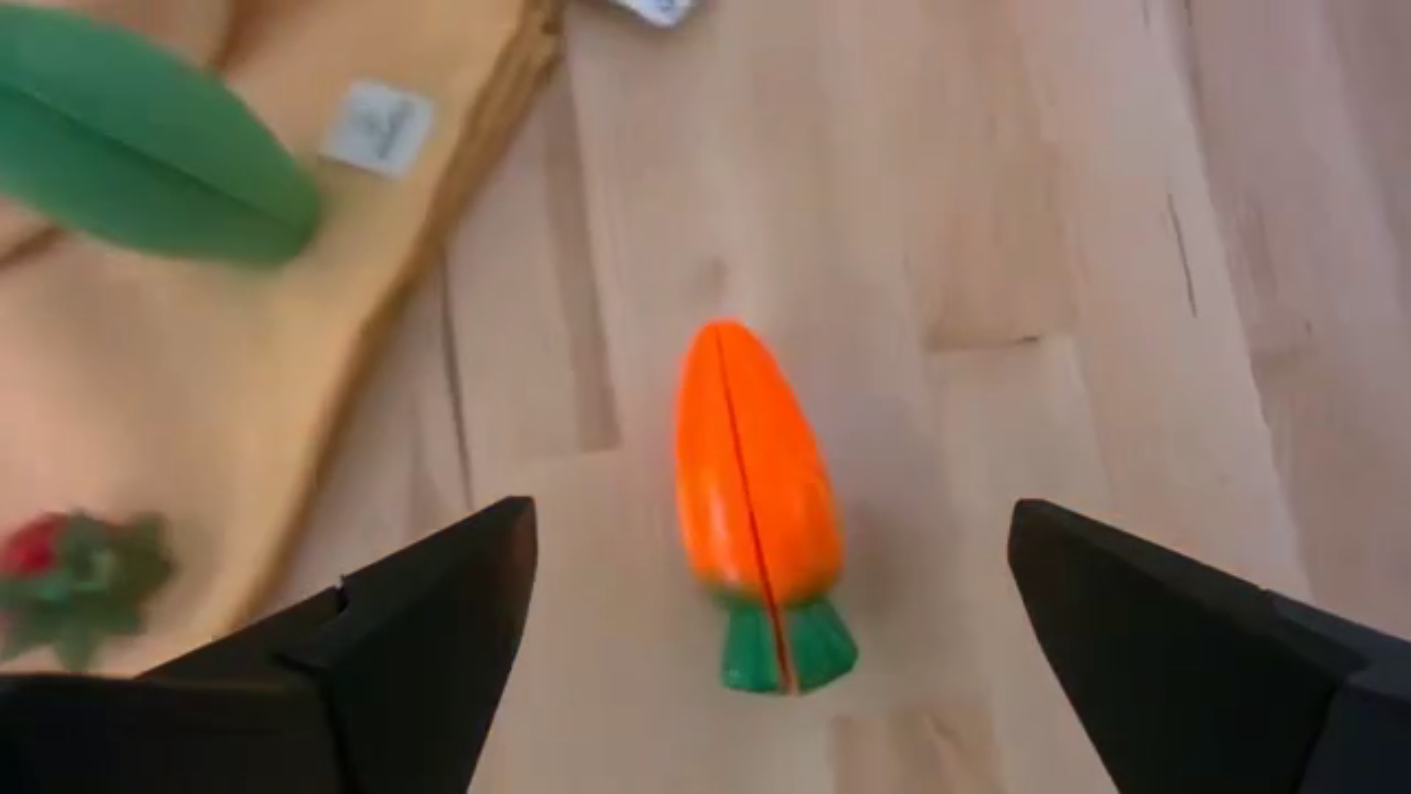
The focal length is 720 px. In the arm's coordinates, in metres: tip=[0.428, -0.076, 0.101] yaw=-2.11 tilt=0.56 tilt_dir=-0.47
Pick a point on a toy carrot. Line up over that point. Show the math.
Toy carrot: at (752, 497)
Where the gripper would land: (767, 539)
Error right in the image ≈ -0.002 m
Error up in the image ≈ 0.009 m
Image right, in the arm's axes = (cos(yaw), sin(yaw)) = (cos(-2.11), sin(-2.11)) = (-0.513, -0.858)
Image up, in the arm's axes = (-sin(yaw), cos(yaw)) = (0.858, -0.513)
Move = error right × image right + error up × image up = -0.002 × (-0.513, -0.858) + 0.009 × (0.858, -0.513) = (0.009, -0.003) m
New position = tip + move = (0.428, -0.076) + (0.009, -0.003) = (0.437, -0.079) m
Distance to move = √(0.009² + (-0.003)²) = 0.009 m
Lined up already (within 0.02 m)? 0.009 < 0.02, so yes
